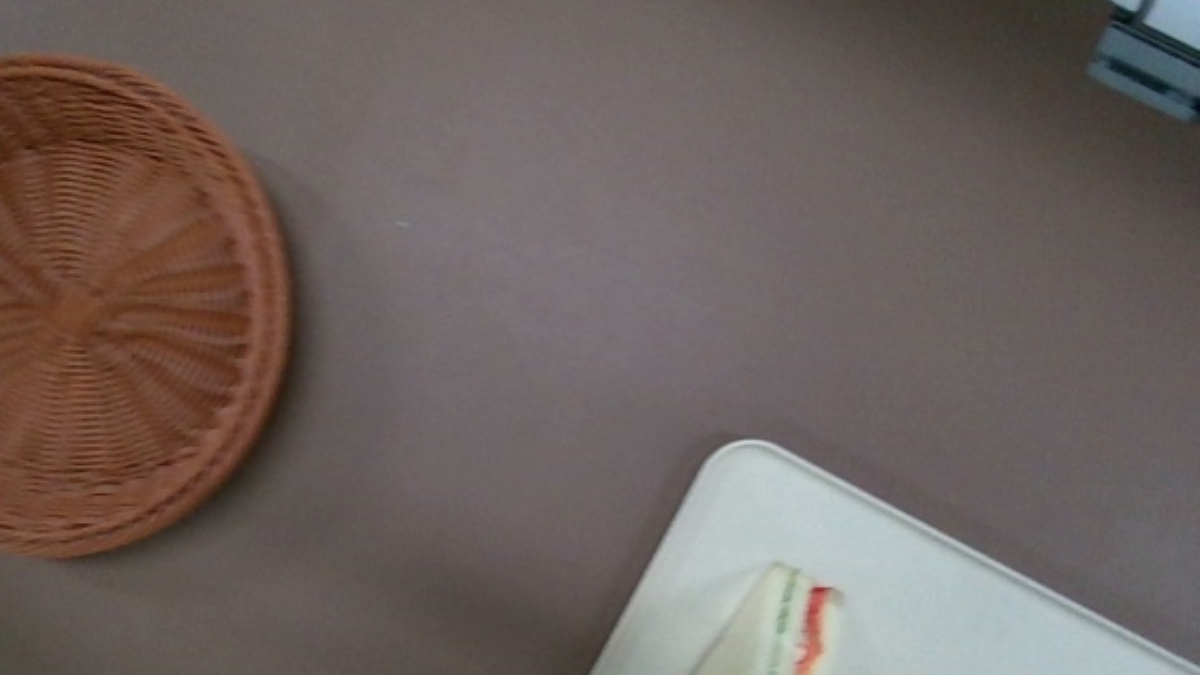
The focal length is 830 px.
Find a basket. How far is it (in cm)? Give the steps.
Position in the image: (62, 276)
Edge pixels: (61, 58), (61, 556)
Size in the image = 556 − 58 = 498 px
Physical size ≈ 29.1 cm
Distance from the camera = focal length × physical size ÷ size in the image = 830 × 29.1 ÷ 498 = 48.5 cm
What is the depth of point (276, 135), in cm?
52.8
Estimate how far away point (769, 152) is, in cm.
52.1
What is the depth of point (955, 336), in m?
0.522
